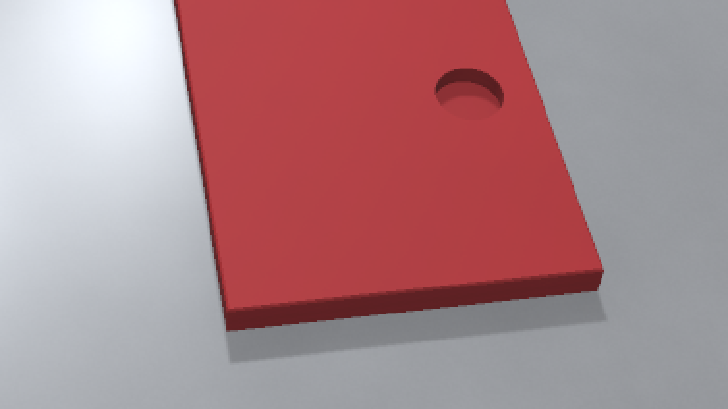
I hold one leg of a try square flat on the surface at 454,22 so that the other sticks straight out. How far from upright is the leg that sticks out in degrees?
0°.
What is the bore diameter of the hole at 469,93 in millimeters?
18 mm.
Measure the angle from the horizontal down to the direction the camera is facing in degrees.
52°.
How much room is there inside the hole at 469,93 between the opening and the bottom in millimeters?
5 mm.
